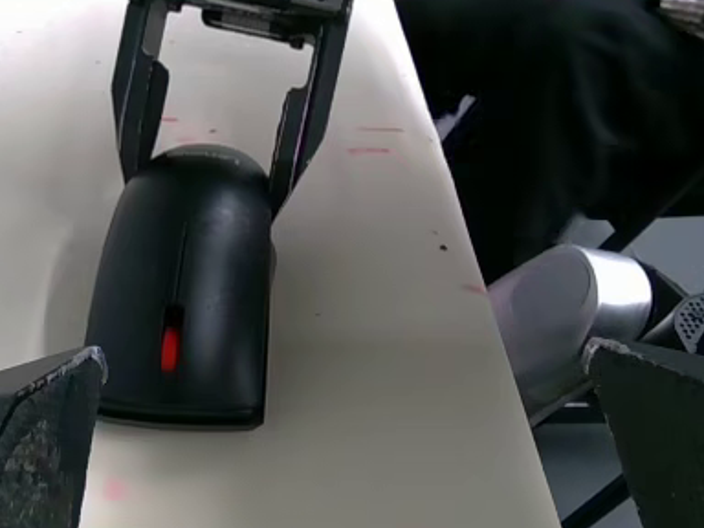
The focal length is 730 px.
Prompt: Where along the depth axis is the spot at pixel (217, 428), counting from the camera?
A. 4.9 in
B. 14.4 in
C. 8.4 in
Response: C

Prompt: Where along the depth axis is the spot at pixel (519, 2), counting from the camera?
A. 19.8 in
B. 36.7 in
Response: B

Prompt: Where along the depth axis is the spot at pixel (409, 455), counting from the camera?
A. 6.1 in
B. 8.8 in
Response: B

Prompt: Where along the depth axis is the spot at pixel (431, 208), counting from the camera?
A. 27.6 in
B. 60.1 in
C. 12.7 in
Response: C

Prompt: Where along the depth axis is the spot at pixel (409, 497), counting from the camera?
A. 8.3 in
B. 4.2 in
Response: A

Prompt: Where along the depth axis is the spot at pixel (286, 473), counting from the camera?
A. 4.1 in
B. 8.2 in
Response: B

